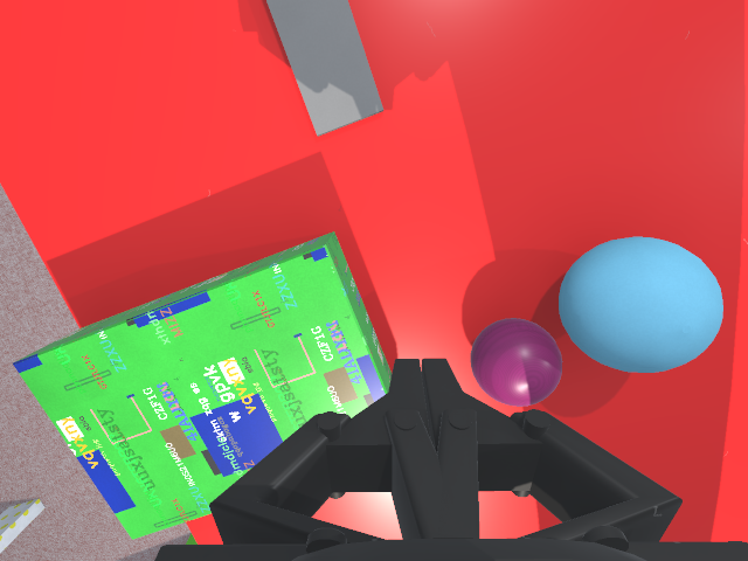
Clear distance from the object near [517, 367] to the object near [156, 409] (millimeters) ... 38
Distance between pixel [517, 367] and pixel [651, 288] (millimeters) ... 56
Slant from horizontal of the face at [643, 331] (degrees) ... 25
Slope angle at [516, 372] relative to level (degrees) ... 23
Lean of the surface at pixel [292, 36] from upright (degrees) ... 90
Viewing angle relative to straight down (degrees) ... 15
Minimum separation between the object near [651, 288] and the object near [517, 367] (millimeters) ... 6
